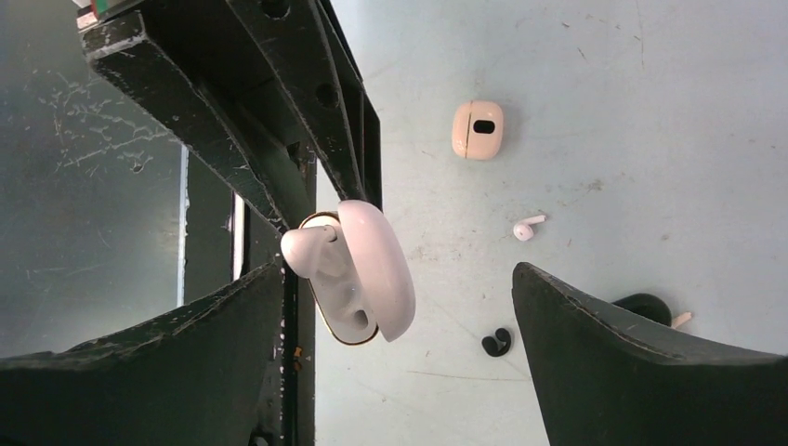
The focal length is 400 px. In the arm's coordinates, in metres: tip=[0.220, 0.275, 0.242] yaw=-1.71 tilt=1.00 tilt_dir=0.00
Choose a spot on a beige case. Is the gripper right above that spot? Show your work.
Beige case: pixel (478, 129)
Spot straight below the gripper: (395, 271)
Error right in the picture ≈ 0.029 m
Error up in the picture ≈ 0.123 m
Picture right, in the arm's axes = (cos(yaw), sin(yaw)) = (cos(-1.71), sin(-1.71)) = (-0.139, -0.990)
Picture up, in the arm's axes = (-sin(yaw), cos(yaw)) = (0.990, -0.139)
Move = error right × picture right + error up × picture up = 0.029 × (-0.139, -0.990) + 0.123 × (0.990, -0.139) = (0.118, -0.046) m
New position = tip + move = (0.220, 0.275) + (0.118, -0.046) = (0.338, 0.229) m
Length of the move = √(0.118² + (-0.046)²) = 0.127 m
Lined up (within 0.02 m)? 0.127 ≥ 0.02, so no
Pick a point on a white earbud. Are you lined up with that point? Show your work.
White earbud: pixel (525, 230)
Spot straight below the gripper: (395, 271)
Error right in the picture ≈ 0.067 m
Error up in the picture ≈ 0.031 m
Picture right, in the arm's axes = (cos(yaw), sin(yaw)) = (cos(-1.71), sin(-1.71)) = (-0.139, -0.990)
Picture up, in the arm's axes = (-sin(yaw), cos(yaw)) = (0.990, -0.139)
Move = error right × picture right + error up × picture up = 0.067 × (-0.139, -0.990) + 0.031 × (0.990, -0.139) = (0.021, -0.071) m
New position = tip + move = (0.220, 0.275) + (0.021, -0.071) = (0.241, 0.204) m
Length of the move = √(0.021² + (-0.071)²) = 0.074 m
Lined up (within 0.02 m)? 0.074 ≥ 0.02, so no
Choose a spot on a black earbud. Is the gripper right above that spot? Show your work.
Black earbud: pixel (496, 344)
Spot straight below the gripper: (395, 271)
Error right in the picture ≈ 0.039 m
Error up in the picture ≈ -0.070 m
Picture right, in the arm's axes = (cos(yaw), sin(yaw)) = (cos(-1.71), sin(-1.71)) = (-0.139, -0.990)
Picture up, in the arm's axes = (-sin(yaw), cos(yaw)) = (0.990, -0.139)
Move = error right × picture right + error up × picture up = 0.039 × (-0.139, -0.990) + (-0.070) × (0.990, -0.139) = (-0.075, -0.029) m
New position = tip + move = (0.220, 0.275) + (-0.075, -0.029) = (0.145, 0.246) m
Length of the move = √((-0.075)² + (-0.029)²) = 0.080 m
Lined up (within 0.02 m)? 0.080 ≥ 0.02, so no
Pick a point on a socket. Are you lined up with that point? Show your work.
Socket: pixel (359, 321)
Spot straight below the gripper: (395, 271)
Error right in the picture ≈ -0.015 m
Error up in the picture ≈ -0.019 m
Picture right, in the arm's axes = (cos(yaw), sin(yaw)) = (cos(-1.71), sin(-1.71)) = (-0.139, -0.990)
Picture up, in the arm's axes = (-sin(yaw), cos(yaw)) = (0.990, -0.139)
Move = error right × picture right + error up × picture up = -0.015 × (-0.139, -0.990) + (-0.019) × (0.990, -0.139) = (-0.017, 0.017) m
New position = tip + move = (0.220, 0.275) + (-0.017, 0.017) = (0.203, 0.292) m
Length of the move = √((-0.017)² + 0.017²) = 0.024 m
Lined up (within 0.02 m)? 0.024 ≥ 0.02, so no
